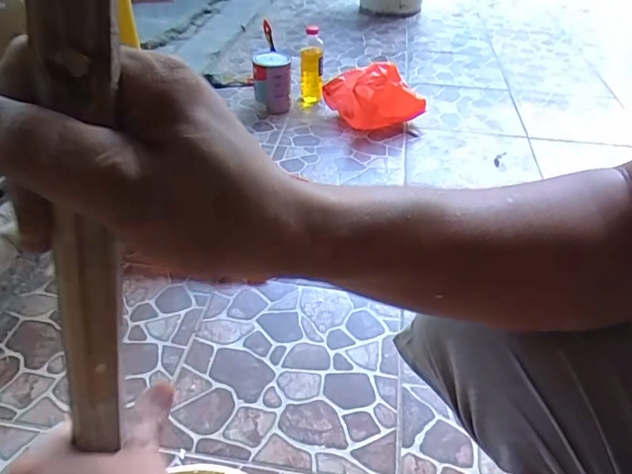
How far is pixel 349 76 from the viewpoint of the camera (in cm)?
121.9

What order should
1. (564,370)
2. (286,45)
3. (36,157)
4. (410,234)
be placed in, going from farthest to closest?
1. (286,45)
2. (564,370)
3. (410,234)
4. (36,157)

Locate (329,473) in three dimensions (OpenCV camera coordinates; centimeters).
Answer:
(1.5, 27.0, 55.3)

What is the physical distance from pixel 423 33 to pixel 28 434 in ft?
5.970

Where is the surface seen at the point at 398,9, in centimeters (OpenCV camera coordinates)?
(35.7, -98.2, 209.1)

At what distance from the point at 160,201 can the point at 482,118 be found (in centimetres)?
126.6

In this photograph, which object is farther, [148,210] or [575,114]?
[575,114]

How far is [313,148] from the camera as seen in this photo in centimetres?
111.8

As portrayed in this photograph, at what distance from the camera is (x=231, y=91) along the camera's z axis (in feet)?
4.369

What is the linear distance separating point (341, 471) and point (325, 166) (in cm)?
65.6

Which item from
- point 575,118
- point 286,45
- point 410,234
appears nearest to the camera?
point 410,234

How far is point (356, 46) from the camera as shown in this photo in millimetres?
1739

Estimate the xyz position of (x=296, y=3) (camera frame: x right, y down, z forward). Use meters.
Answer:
(-0.084, -1.013, 2.104)

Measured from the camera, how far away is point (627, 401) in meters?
0.271

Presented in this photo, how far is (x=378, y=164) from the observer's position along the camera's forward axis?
3.533 ft

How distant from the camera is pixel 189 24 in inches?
67.13

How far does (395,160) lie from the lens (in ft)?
3.605

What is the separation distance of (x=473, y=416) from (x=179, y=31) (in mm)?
1656

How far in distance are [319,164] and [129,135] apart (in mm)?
923

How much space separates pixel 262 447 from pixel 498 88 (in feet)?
4.159

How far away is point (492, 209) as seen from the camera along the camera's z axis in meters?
0.227

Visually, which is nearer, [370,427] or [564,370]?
[564,370]

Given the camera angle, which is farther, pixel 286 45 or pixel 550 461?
pixel 286 45
